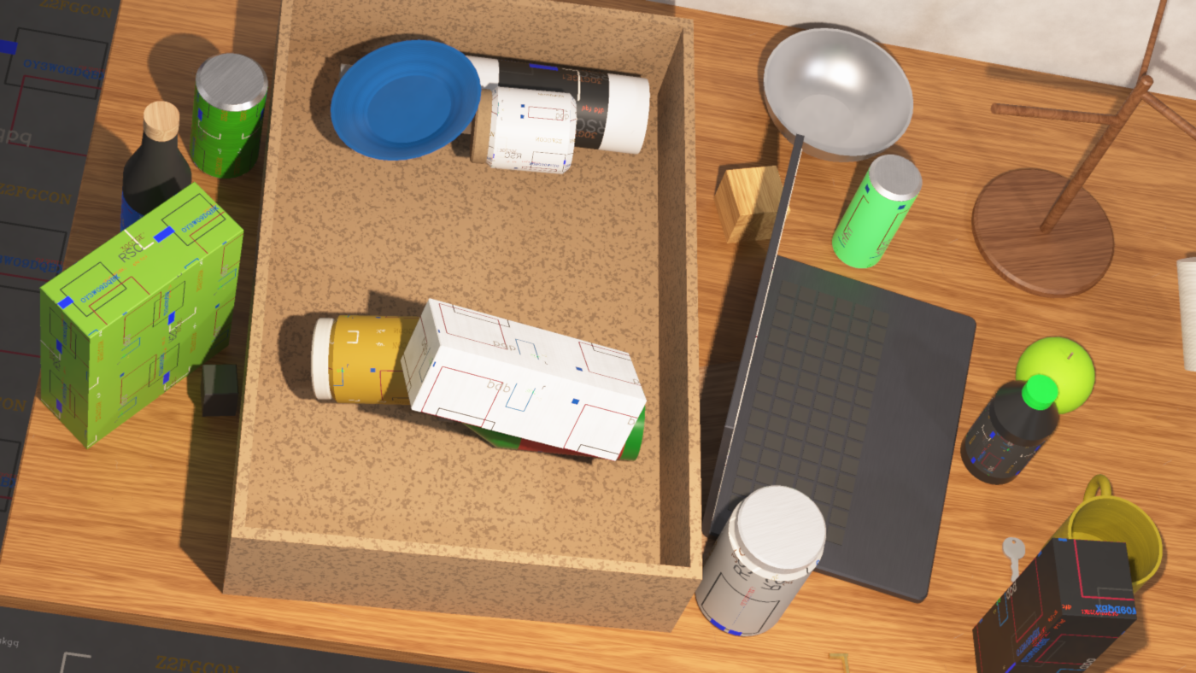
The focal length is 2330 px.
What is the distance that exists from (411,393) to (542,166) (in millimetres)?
333

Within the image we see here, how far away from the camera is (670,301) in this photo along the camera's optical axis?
2206 mm

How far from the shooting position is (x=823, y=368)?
2249mm

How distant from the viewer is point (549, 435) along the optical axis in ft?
6.60

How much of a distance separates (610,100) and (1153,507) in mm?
660

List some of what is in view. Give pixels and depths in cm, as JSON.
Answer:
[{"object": "jar", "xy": [524, 130], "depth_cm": 219.2}, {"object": "can", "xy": [876, 211], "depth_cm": 224.2}]

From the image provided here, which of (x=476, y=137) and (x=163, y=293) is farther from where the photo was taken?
(x=476, y=137)

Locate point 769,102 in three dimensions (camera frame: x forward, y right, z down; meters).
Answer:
(2.343, 0.172, -0.236)

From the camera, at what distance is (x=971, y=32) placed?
8.060 ft

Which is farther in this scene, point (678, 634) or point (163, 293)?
point (678, 634)

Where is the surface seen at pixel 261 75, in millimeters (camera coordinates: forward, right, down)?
(2155, -311, -241)

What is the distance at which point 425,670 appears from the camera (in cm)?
292.7

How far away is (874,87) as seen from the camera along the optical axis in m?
2.42

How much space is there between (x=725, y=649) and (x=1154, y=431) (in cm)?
51.9

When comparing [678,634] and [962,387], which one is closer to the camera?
[678,634]

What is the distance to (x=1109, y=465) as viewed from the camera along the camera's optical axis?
7.468 ft

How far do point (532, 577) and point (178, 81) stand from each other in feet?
2.12

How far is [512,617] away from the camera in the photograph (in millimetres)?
2068
